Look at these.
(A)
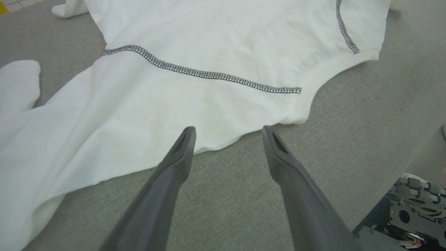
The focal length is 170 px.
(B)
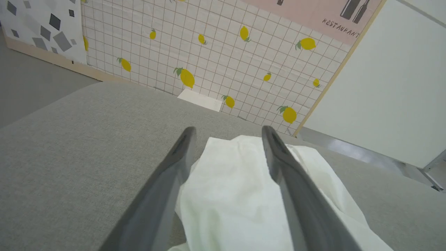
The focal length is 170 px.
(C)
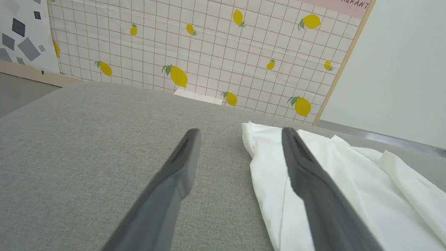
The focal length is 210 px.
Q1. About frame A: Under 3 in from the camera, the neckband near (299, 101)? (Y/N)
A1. N.

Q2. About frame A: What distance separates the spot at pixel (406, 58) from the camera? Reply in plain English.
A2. The estimated depth of the spot at pixel (406, 58) from the camera is 8.0 in.

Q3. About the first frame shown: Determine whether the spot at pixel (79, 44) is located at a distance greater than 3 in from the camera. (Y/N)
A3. Y.

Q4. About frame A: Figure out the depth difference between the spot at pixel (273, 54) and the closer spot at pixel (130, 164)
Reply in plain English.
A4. Compared with the spot at pixel (130, 164), the spot at pixel (273, 54) is farther from the lens by 2.0 in.

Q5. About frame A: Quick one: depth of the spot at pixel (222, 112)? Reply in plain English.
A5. The camera is separated from the spot at pixel (222, 112) by 6.1 in.

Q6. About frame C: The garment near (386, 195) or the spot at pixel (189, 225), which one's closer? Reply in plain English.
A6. The spot at pixel (189, 225) and the garment near (386, 195) differ in depth, and the closer of them is the spot at pixel (189, 225).

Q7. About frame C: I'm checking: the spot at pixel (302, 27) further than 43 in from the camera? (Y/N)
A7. N.

